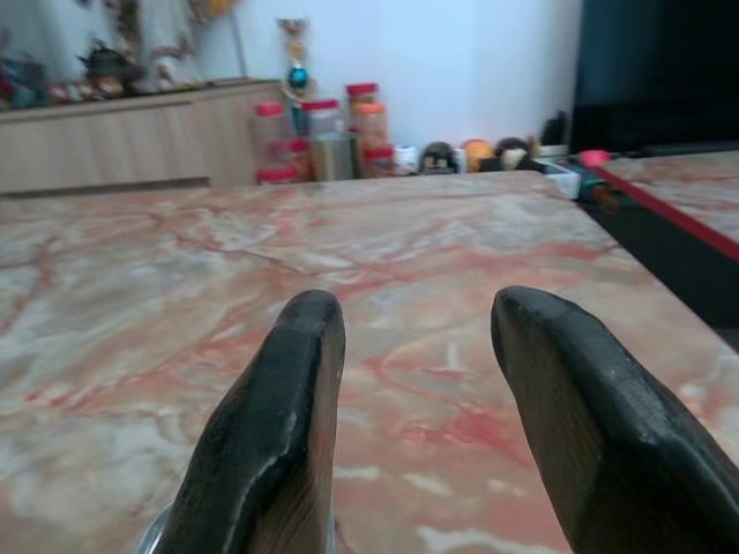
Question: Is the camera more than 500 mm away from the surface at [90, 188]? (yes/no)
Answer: Yes.

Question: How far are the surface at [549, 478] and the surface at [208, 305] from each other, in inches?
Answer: 15.3 in.

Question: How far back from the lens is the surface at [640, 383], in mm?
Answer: 63 mm.

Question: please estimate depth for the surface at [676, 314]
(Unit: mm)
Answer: 346 mm.

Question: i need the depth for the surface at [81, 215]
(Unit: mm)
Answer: 778 mm.

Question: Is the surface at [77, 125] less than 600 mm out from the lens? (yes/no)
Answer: No.

